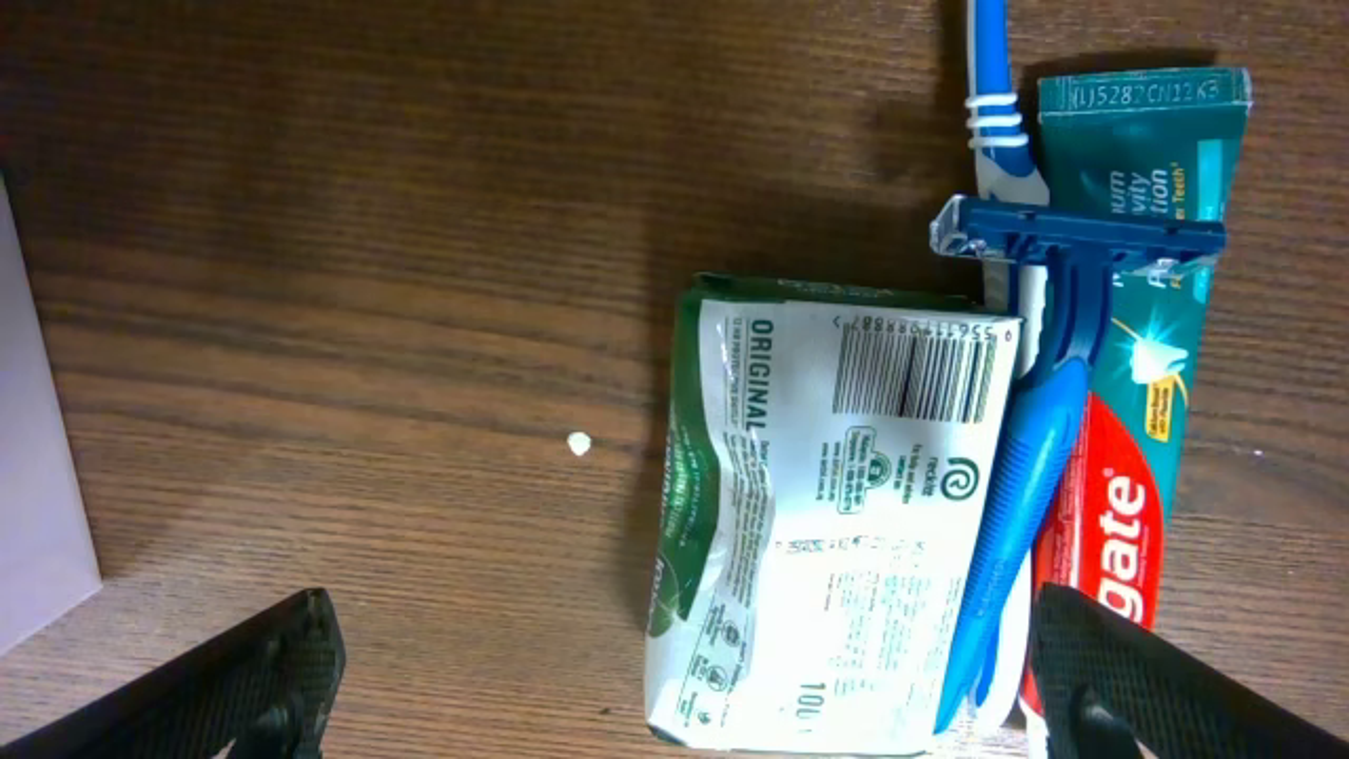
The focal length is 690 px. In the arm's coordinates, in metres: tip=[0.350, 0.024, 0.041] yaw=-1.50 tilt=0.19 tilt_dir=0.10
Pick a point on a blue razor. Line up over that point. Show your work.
Blue razor: pixel (1088, 245)
Where the gripper would land: (669, 517)
Offset right in the picture ≈ 0.066 m
Offset up in the picture ≈ 0.051 m
Picture right, in the arm's axes = (cos(yaw), sin(yaw)) = (cos(-1.50), sin(-1.50)) = (0.071, -0.997)
Picture up, in the arm's axes = (-sin(yaw), cos(yaw)) = (0.997, 0.071)
Move = offset right × picture right + offset up × picture up = 0.066 × (0.071, -0.997) + 0.051 × (0.997, 0.071) = (0.056, -0.062) m
Goal = tip + move = (0.350, 0.024) + (0.056, -0.062) = (0.406, -0.038) m
Length of the move = √(0.056² + (-0.062)²) = 0.084 m
Already lined up (within 0.02 m)? 0.084 ≥ 0.02, so no
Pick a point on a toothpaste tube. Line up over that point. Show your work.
Toothpaste tube: pixel (1141, 127)
Where the gripper would land: (669, 517)
Offset right in the picture ≈ 0.082 m
Offset up in the picture ≈ 0.071 m
Picture right, in the arm's axes = (cos(yaw), sin(yaw)) = (cos(-1.50), sin(-1.50)) = (0.071, -0.997)
Picture up, in the arm's axes = (-sin(yaw), cos(yaw)) = (0.997, 0.071)
Move = offset right × picture right + offset up × picture up = 0.082 × (0.071, -0.997) + 0.071 × (0.997, 0.071) = (0.077, -0.077) m
Goal = tip + move = (0.350, 0.024) + (0.077, -0.077) = (0.427, -0.053) m
Length of the move = √(0.077² + (-0.077)²) = 0.109 m
Already lined up (within 0.02 m)? 0.109 ≥ 0.02, so no
